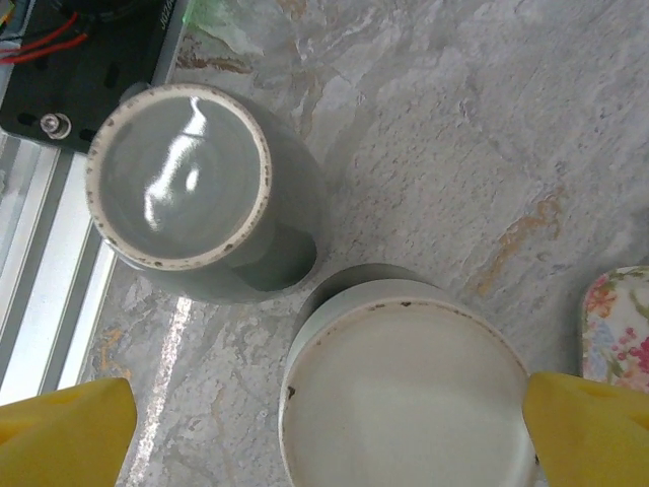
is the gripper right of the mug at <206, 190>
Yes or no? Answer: yes
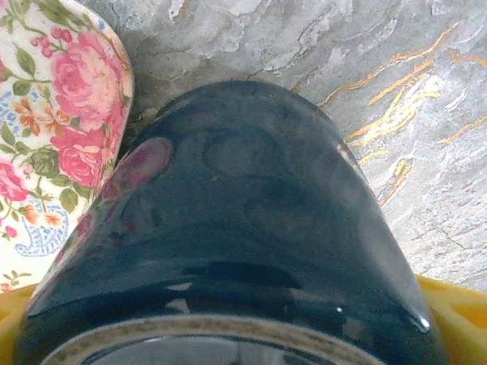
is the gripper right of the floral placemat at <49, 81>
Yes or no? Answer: yes
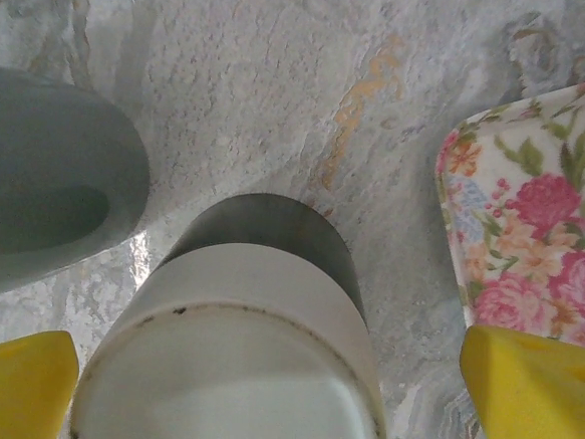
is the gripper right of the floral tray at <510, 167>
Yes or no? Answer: no
